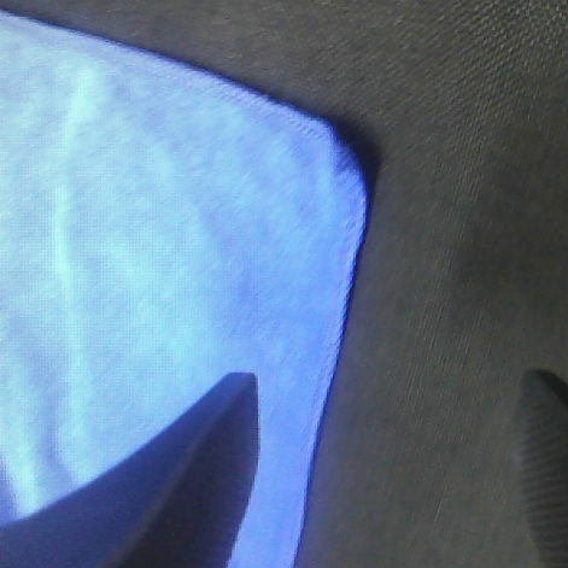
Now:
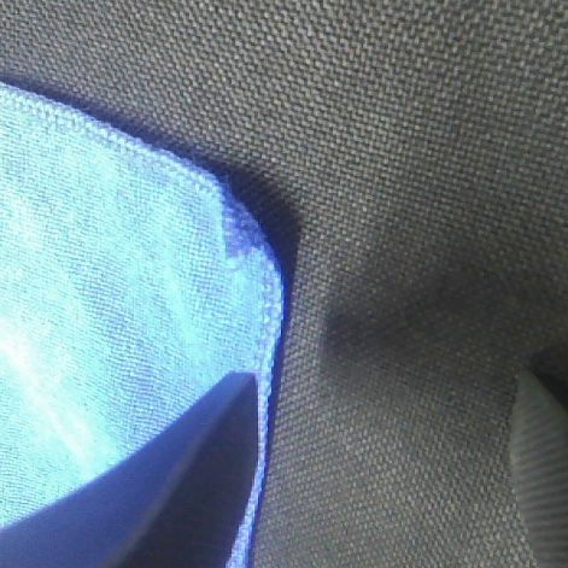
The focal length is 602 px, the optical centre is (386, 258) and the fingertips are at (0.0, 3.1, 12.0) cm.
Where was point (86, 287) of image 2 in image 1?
[207, 211]
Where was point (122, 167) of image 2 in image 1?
[244, 119]
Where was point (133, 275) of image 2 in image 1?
[243, 203]
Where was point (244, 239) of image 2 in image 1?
[340, 167]
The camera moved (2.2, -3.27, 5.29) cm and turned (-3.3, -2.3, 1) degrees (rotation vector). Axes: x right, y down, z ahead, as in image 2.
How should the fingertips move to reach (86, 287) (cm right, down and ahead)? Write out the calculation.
In image 1: (207, 211)
Lens distortion: small
Corrected for the turn = (207, 211) rotated by (3.3, 2.3, -1) degrees = (231, 180)
Parallax in x = 231 − 86 = 145 px
Pixels from centre = 231 − 386 = -155 px
Depth = (focal length × move right − pixels from centre × move ahead) / parallax = (602 × 2.2 − (-155) × 5.29) / 145 = (1324.4 − (-819.95)) / 145 = 2144.35 / 145 = 14.8 cm
Right of the camera = (x − centre x) × depth / focal length = (86 − 386) × 14.8 / 602 = -7.4 cm
Down from the camera = (y − centre y) × depth / focal length = (287 − 258) × 14.8 / 602 = 0.7 cm
From the fingertips = (right, down, depth) − fingertips = (-7.4, 0.7, 14.8) − (0.0, 3.1, 12.0) = (-7.4, -2.4, 2.8) cm
Between the fingers? no
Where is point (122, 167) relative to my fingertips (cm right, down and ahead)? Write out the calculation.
In image 1: (244, 119)
Lens distortion: small
Corrected for the turn = (244, 119) rotated by (3.3, 2.3, -1) degrees = (265, 86)
Parallax in x = 265 − 122 = 143 px
Pixels from centre = 265 − 386 = -121 px
Depth = (focal length × move right − pixels from centre × move ahead) / parallax = (602 × 2.2 − (-121) × 5.29) / 143 = (1324.4 − (-640.09)) / 143 = 1964.49 / 143 = 13.7 cm
Right of the camera = (x − centre x) × depth / focal length = (122 − 386) × 13.7 / 602 = -6.0 cm
Down from the camera = (y − centre y) × depth / focal length = (167 − 258) × 13.7 / 602 = -2.1 cm
From the fingertips = (right, down, depth) − fingertips = (-6.0, -2.1, 13.7) − (0.0, 3.1, 12.0) = (-6.0, -5.2, 1.7) cm
Between the fingers? no
